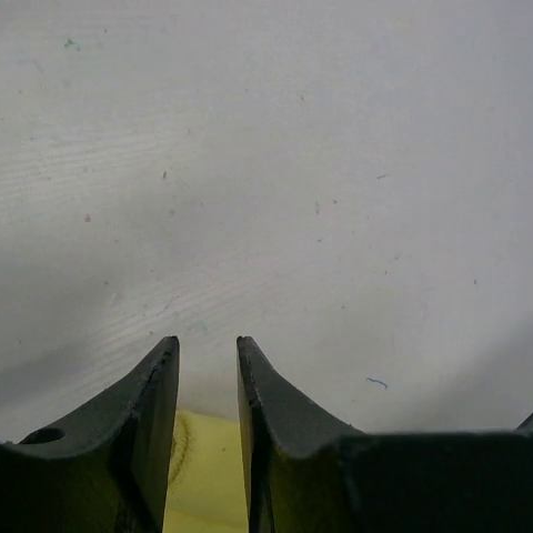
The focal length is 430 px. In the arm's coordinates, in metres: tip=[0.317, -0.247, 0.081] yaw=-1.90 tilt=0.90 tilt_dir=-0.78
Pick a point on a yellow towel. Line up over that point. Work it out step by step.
Yellow towel: at (207, 488)
Where the gripper would land: (140, 312)
Offset right in the image ≈ 0.036 m
Offset up in the image ≈ -0.098 m
Image right, in the arm's axes = (cos(yaw), sin(yaw)) = (cos(-1.90), sin(-1.90)) = (-0.323, -0.946)
Image up, in the arm's axes = (-sin(yaw), cos(yaw)) = (0.946, -0.323)
Move = offset right × image right + offset up × image up = 0.036 × (-0.323, -0.946) + (-0.098) × (0.946, -0.323) = (-0.104, -0.002) m
Goal = tip + move = (0.317, -0.247) + (-0.104, -0.002) = (0.213, -0.249) m
Distance to move = √((-0.104)² + (-0.002)²) = 0.104 m
Lined up before the move (within 0.02 m)? 0.104 ≥ 0.02, so no
